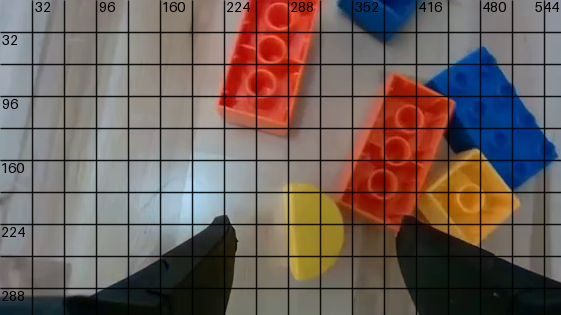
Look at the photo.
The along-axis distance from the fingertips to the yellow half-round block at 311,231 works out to 0.013 m.
